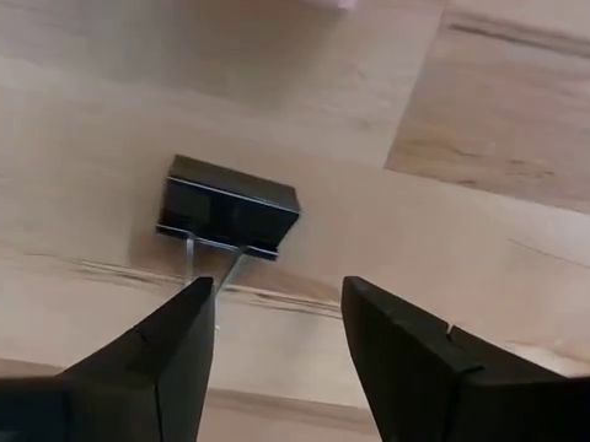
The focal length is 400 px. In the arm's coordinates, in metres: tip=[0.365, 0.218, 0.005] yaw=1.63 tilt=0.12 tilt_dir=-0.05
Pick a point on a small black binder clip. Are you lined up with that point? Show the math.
Small black binder clip: pixel (229, 206)
Going straight down, the gripper lands at: (282, 265)
Gap right in the image ≈ -0.016 m
Gap up in the image ≈ 0.023 m
Image right, in the arm's axes = (cos(yaw), sin(yaw)) = (cos(1.63), sin(1.63)) = (-0.059, 0.998)
Image up, in the arm's axes = (-sin(yaw), cos(yaw)) = (-0.998, -0.059)
Move = gap right × image right + gap up × image up = -0.016 × (-0.059, 0.998) + 0.023 × (-0.998, -0.059) = (-0.022, -0.017) m
Goal = tip + move = (0.365, 0.218) + (-0.022, -0.017) = (0.343, 0.201) m
Distance to move = √((-0.022)² + (-0.017)²) = 0.028 m
Lined up (within 0.02 m)? 0.028 ≥ 0.02, so no
